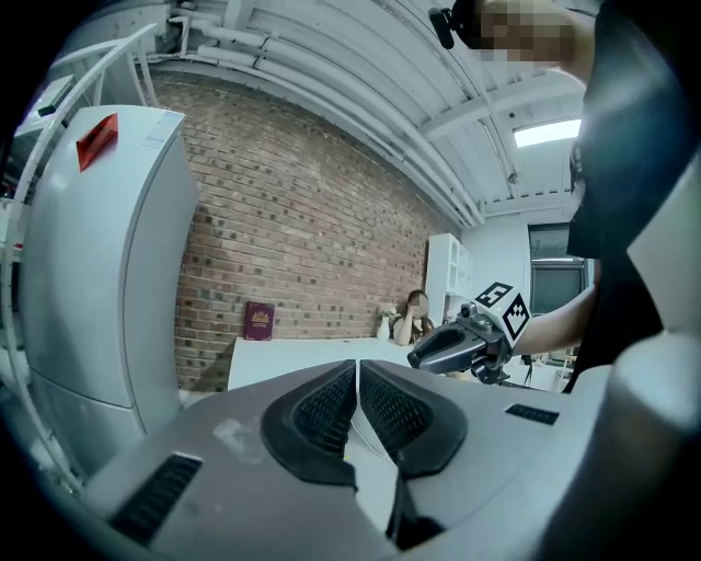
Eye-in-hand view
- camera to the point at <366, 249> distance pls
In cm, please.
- That's 139.0 centimetres.
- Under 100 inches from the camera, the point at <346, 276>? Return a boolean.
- true
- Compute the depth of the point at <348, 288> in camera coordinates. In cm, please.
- The point at <348, 288> sits about 129.1 centimetres away.
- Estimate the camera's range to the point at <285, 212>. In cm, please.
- It's about 98.8 centimetres away.
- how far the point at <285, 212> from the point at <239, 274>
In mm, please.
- It comes to 486 millimetres.
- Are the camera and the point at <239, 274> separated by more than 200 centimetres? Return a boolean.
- false
